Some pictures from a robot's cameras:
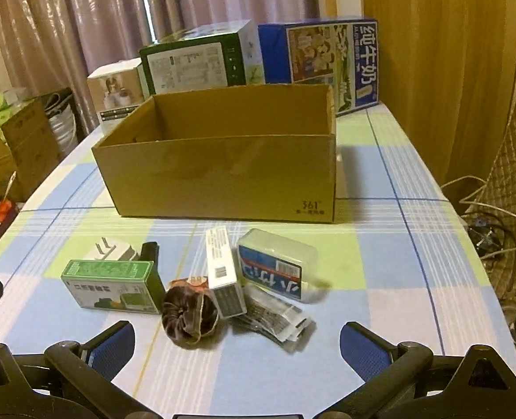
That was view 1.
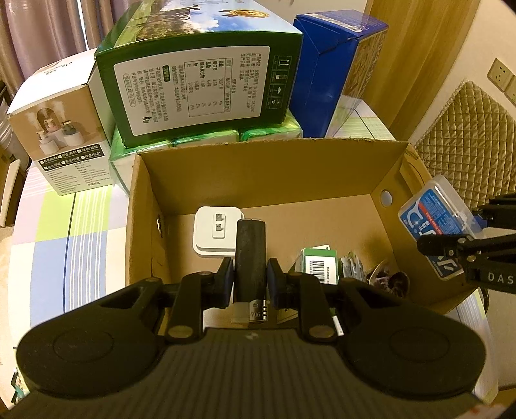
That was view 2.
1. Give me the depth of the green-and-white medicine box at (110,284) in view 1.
approx. 324 mm
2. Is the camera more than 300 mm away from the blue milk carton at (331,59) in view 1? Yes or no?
yes
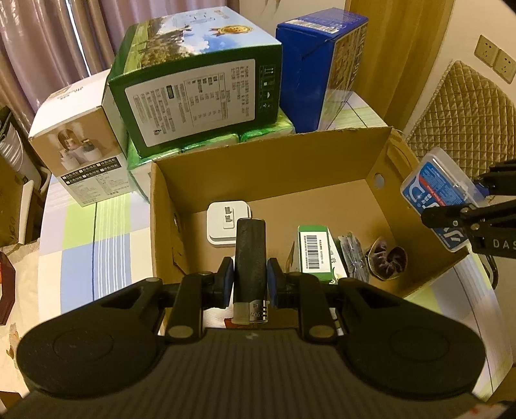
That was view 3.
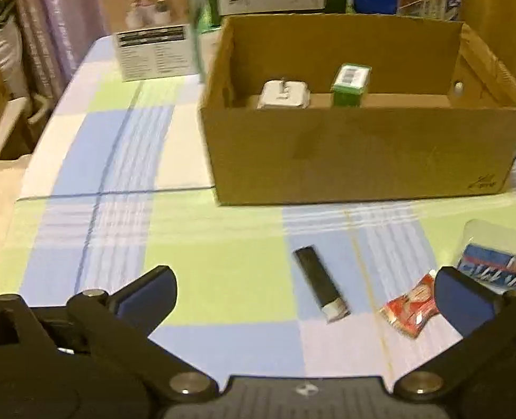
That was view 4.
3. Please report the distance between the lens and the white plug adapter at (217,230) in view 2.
approx. 286 mm
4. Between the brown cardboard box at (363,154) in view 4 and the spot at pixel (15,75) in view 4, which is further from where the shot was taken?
the spot at pixel (15,75) in view 4
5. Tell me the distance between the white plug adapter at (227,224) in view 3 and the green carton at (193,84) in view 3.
approx. 186 mm
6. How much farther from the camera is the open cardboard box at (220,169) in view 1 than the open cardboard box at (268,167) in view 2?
149 mm
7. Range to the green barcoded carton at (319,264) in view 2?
approx. 186 mm
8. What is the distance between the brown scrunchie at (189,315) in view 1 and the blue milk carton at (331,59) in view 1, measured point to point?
approx. 595 mm
